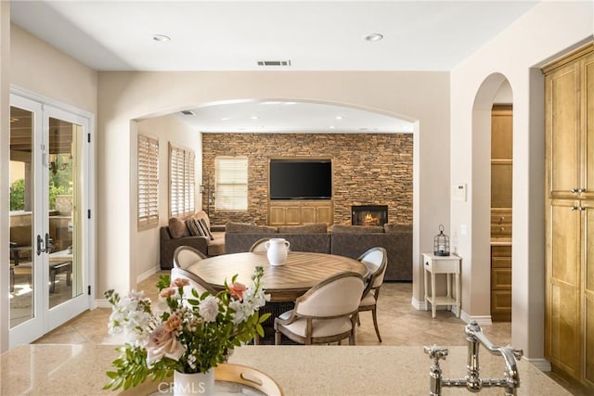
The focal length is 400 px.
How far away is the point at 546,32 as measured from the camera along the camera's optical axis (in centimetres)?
301

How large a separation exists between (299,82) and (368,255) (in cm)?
223

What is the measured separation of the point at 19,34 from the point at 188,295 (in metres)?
2.77

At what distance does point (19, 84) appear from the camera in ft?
11.5

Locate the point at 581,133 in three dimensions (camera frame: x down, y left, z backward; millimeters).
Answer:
(-445, -1948, -2771)

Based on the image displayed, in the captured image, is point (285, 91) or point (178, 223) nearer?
point (285, 91)

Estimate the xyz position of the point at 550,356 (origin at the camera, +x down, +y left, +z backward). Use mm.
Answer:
(1218, -1949, -3107)

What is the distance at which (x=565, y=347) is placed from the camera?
2.92 metres

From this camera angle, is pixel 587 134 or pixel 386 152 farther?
pixel 386 152

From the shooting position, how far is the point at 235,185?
10.1m

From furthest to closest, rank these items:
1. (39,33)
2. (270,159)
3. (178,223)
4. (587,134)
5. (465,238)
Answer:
(270,159) > (178,223) > (465,238) > (39,33) > (587,134)

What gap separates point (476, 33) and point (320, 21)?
58.0 inches

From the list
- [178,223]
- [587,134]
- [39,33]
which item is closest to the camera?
[587,134]

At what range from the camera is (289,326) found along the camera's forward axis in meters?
2.91

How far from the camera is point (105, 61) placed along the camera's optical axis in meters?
4.48

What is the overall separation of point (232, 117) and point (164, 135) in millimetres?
1347

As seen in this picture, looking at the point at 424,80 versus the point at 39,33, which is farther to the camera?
the point at 424,80

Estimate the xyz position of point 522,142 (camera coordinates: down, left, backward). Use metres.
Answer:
(-0.45, -1.83, -3.29)

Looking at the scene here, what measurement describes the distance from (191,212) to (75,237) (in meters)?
4.43

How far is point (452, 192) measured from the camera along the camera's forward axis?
478 cm

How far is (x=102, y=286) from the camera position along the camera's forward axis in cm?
491

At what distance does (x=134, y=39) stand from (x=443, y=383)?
155 inches

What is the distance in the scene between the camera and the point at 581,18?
8.60 feet
